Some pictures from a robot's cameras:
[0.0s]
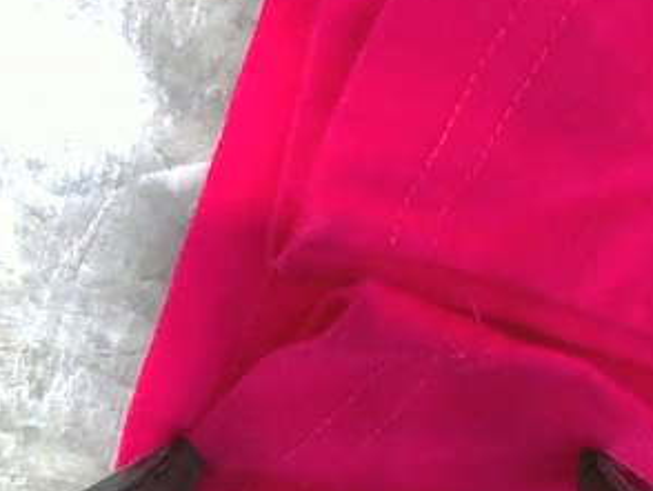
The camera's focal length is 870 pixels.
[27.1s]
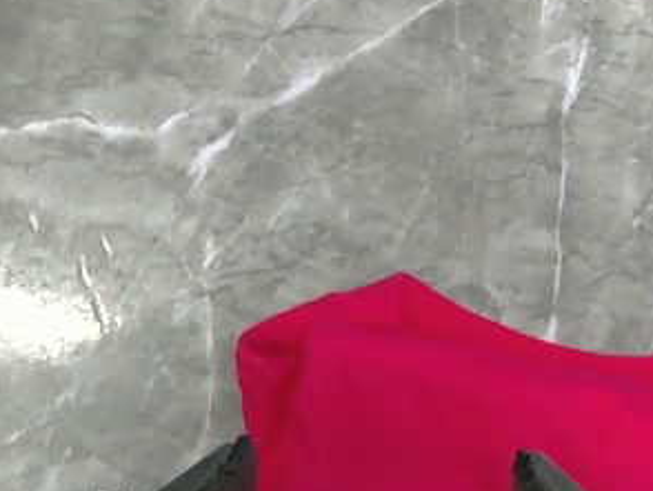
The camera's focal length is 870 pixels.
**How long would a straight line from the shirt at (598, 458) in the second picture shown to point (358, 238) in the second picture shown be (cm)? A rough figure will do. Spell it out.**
twelve centimetres

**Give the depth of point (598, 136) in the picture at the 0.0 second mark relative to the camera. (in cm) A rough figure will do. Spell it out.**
twelve centimetres

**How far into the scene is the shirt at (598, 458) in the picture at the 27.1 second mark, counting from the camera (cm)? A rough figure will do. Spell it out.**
thirty-one centimetres

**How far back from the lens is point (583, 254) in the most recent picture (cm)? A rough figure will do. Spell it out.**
thirty-three centimetres

